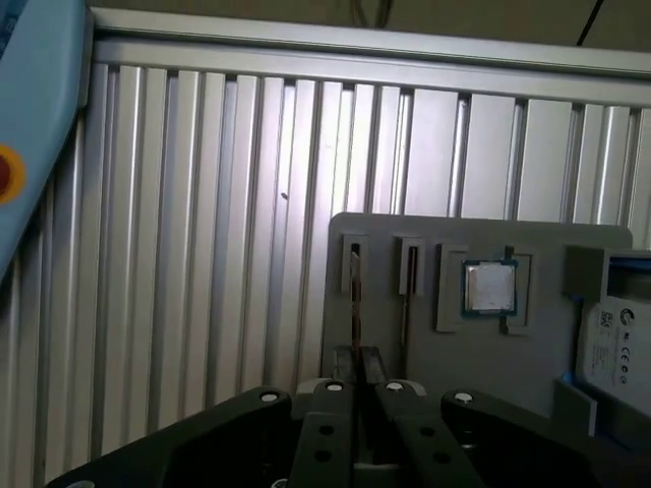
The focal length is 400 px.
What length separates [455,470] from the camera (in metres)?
0.074

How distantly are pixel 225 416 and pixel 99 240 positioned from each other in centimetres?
22.6

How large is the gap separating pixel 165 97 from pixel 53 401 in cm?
22.8

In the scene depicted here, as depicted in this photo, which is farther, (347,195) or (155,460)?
(347,195)

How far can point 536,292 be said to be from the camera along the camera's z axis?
0.852 feet

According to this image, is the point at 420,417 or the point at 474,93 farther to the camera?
the point at 474,93

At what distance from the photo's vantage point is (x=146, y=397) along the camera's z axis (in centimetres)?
28.2

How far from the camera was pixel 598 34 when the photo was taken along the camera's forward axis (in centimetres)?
27.3

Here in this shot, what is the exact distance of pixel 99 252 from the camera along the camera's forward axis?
277 millimetres

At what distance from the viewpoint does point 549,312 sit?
0.269 m

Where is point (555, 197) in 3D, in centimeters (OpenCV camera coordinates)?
(15.8, -3.5, 27.4)

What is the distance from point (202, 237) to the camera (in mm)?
276

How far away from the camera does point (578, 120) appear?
0.273 m

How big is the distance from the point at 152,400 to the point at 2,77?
22.5 centimetres

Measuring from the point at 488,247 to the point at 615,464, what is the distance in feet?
0.652

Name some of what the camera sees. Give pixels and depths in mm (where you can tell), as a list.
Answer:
- hard drive (620, 340): 229 mm
- ram (354, 290)
- ribbed metal table (203, 255): 277 mm
- processor (490, 288): 257 mm

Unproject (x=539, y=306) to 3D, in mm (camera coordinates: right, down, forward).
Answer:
(144, 39, 269)
